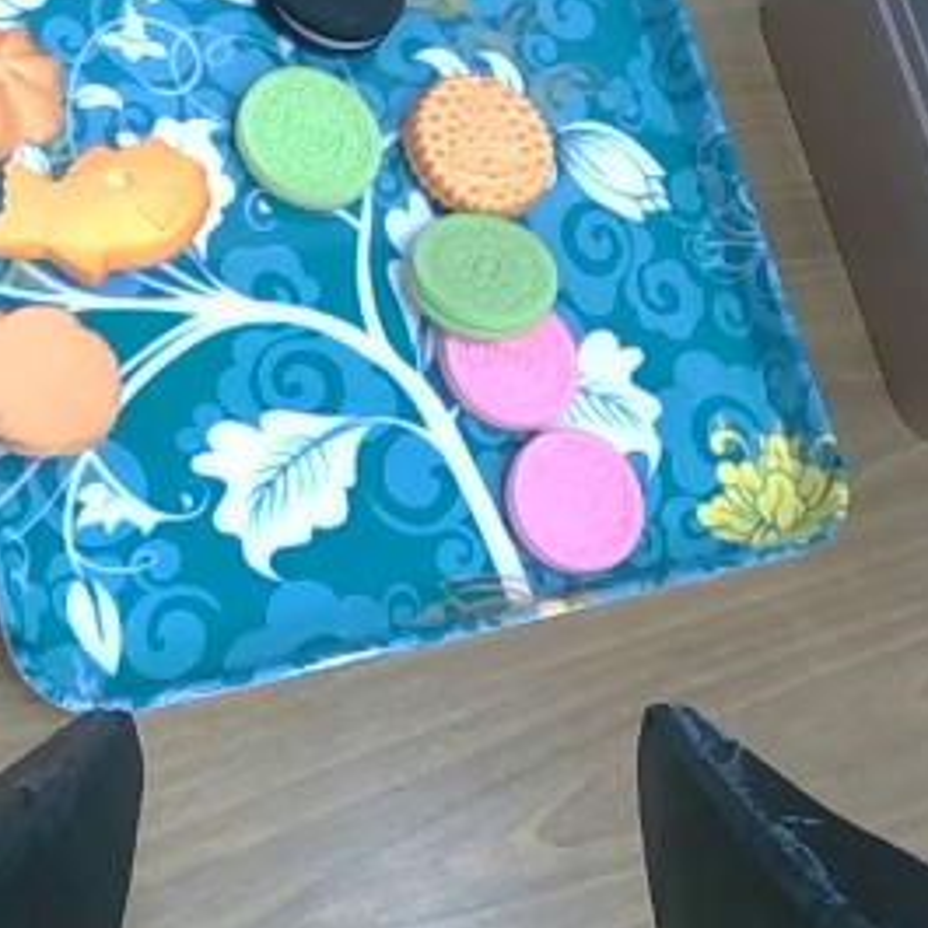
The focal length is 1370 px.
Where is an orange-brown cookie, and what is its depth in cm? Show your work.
Pixel: (478, 145)
Edges: (415, 105), (543, 191)
Span in pixels = √((543 - 415)² + (191 - 105)²) = 154 px
True span ≈ 4.7 cm
Depth = focal length × true span / span in pixels = 1370 × 4.7 / 154 = 41.8 cm
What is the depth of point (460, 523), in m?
0.394
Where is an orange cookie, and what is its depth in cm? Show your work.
Pixel: (43, 390)
Edges: (30, 306), (53, 455)
Span in pixels = √((53 - 30)² + (455 - 306)²) = 151 px
True span ≈ 4.0 cm
Depth = focal length × true span / span in pixels = 1370 × 4.0 / 151 = 36.3 cm
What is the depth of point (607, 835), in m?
0.392
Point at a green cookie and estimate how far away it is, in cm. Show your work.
Pixel: (306, 131)
Edges: (254, 84), (361, 191)
Span in pixels = √((361 - 254)² + (191 - 84)²) = 151 px
True span ≈ 4.3 cm
Depth = focal length × true span / span in pixels = 1370 × 4.3 / 151 = 39.0 cm
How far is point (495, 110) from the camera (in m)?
0.425
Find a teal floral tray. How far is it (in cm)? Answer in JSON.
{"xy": [285, 513], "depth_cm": 37.5}
